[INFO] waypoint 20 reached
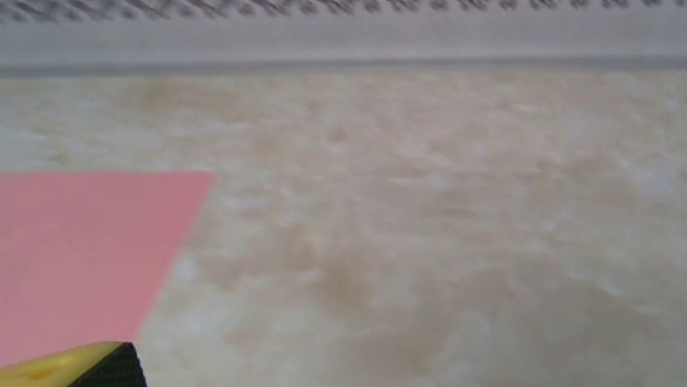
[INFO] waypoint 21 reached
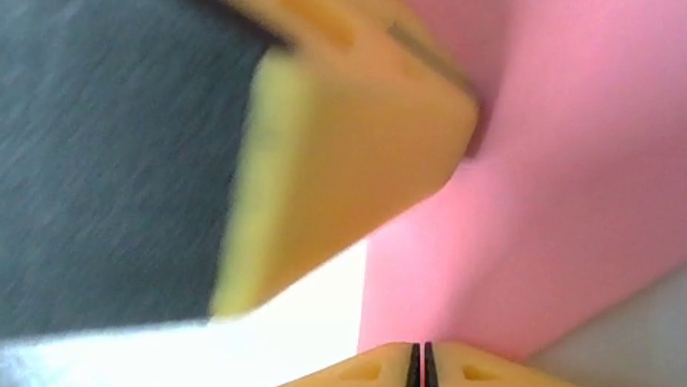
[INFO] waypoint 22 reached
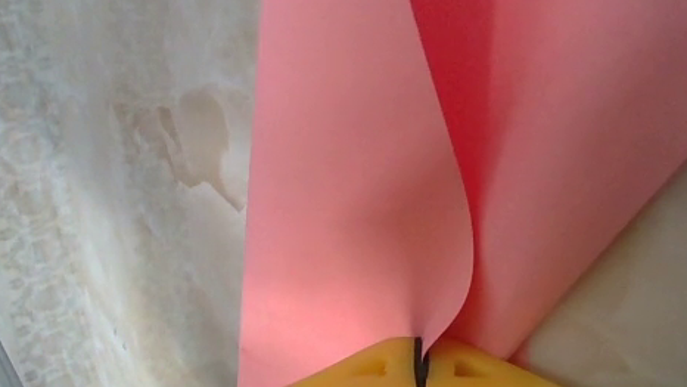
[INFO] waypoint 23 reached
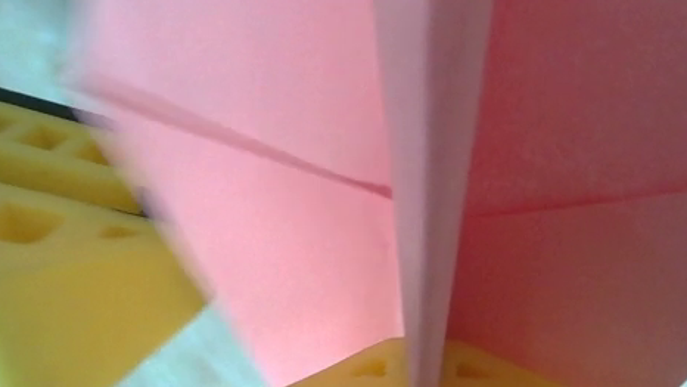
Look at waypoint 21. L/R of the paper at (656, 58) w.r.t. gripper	right
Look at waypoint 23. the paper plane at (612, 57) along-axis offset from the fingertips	1.7 centimetres
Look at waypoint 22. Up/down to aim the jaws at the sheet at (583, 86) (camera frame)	up
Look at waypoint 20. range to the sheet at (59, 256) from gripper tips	37.6 centimetres
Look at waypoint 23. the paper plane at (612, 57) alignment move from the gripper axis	right: 2.9 centimetres; up: 4.7 centimetres
